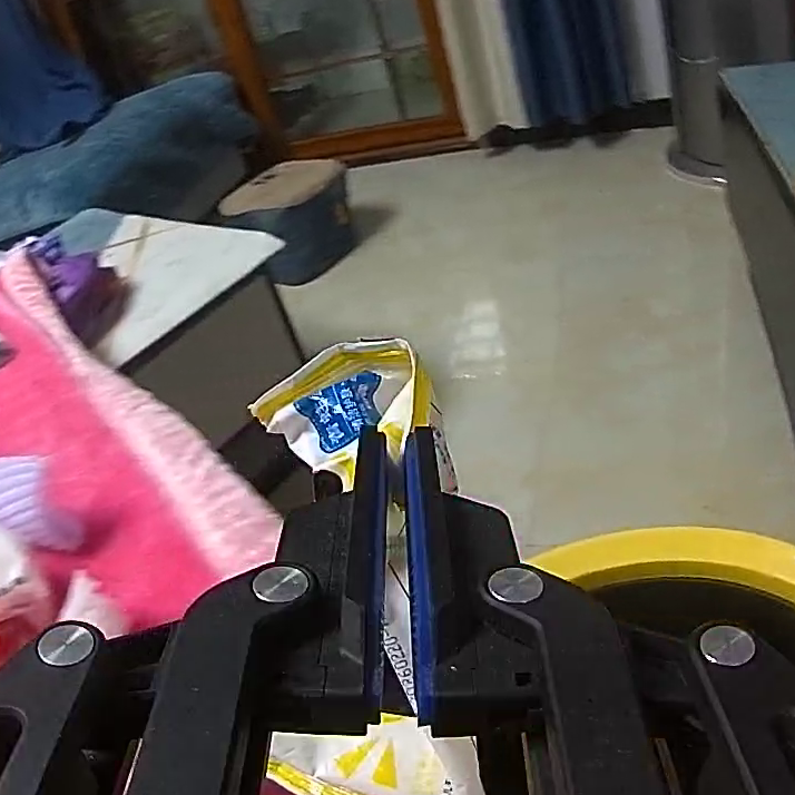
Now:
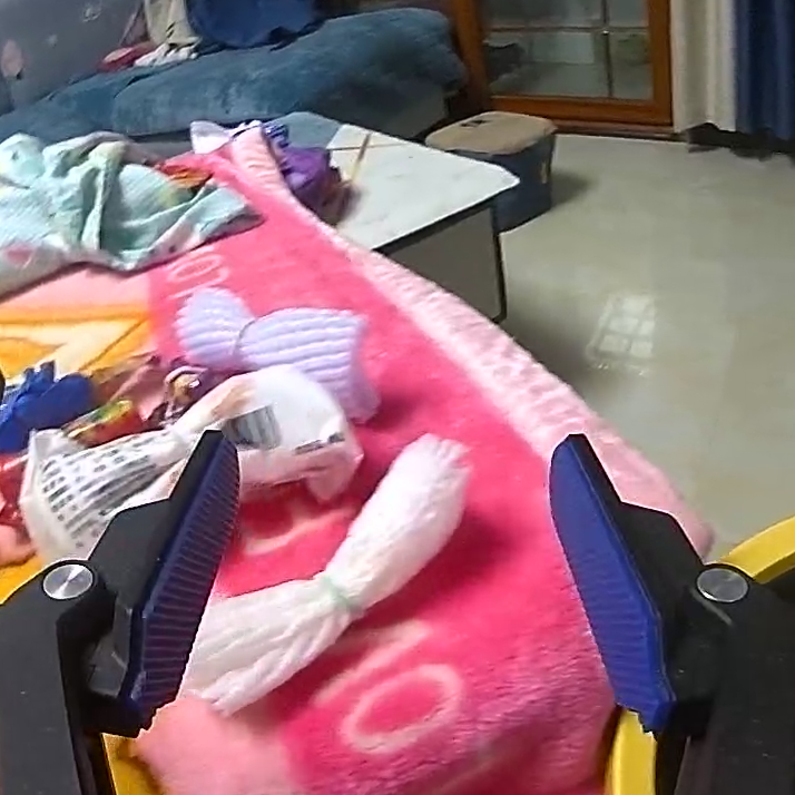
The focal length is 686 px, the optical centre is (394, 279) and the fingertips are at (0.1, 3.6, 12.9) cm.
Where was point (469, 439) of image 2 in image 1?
[152, 557]
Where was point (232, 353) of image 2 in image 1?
out of view
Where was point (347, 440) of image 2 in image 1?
[32, 580]
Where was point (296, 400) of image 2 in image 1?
out of view
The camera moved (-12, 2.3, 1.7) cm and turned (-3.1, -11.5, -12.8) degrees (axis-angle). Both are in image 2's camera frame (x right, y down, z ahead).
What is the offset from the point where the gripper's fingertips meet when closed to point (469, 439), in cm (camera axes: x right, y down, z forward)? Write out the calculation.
In image 1: (152, 557)
Lens distortion: too large to triangulate
Depth ~ 32.9 cm
Right of the camera ~ 3.7 cm
Down from the camera ~ 7.8 cm
From the fingertips = (right, down, depth) - fingertips = (3.7, 7.8, 32.9) - (0.1, 3.6, 12.9) = (3.6, 4.2, 20.0) cm
Is that point where the fingertips would close? no
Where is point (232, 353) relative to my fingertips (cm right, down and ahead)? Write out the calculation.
In image 1: out of view, so can't triangulate
Depth ~ 37.0 cm
Right of the camera ~ -9.0 cm
Down from the camera ~ 4.1 cm
From the fingertips = (right, down, depth) - fingertips = (-9.0, 4.1, 37.0) - (0.1, 3.6, 12.9) = (-9.1, 0.5, 24.1) cm
Is that point where the fingertips would close? no
